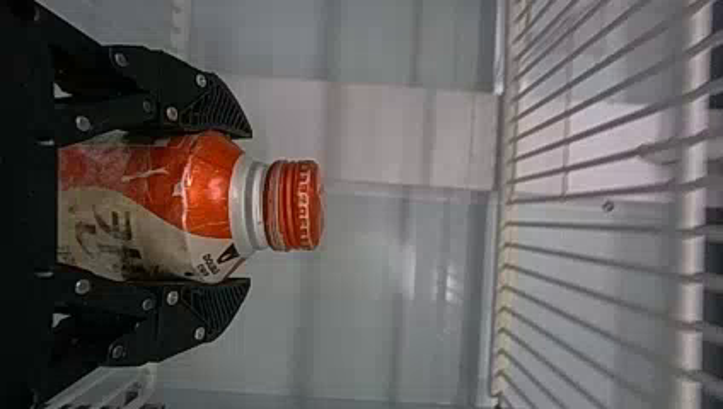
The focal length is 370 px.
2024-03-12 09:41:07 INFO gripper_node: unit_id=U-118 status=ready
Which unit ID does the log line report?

U-118

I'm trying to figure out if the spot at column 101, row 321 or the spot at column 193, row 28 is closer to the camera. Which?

Between the spot at column 101, row 321 and the spot at column 193, row 28, the one more in the foreground is the spot at column 101, row 321.

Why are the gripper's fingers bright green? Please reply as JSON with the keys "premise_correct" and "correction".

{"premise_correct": false, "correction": "The gripper's fingers are black, not bright green."}

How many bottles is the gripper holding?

The gripper is holding one bottle.

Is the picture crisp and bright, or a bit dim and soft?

It is a bit dim and soft, with muted grey tones in the background.

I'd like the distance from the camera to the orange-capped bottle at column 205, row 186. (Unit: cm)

The range from the camera to the orange-capped bottle at column 205, row 186 is 13.5 cm.

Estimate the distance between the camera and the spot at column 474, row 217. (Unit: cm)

The range from the camera to the spot at column 474, row 217 is 32.8 cm.

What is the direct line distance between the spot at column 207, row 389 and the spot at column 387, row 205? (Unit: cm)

Going straight from the spot at column 207, row 389 to the spot at column 387, row 205 covers 22.2 cm.

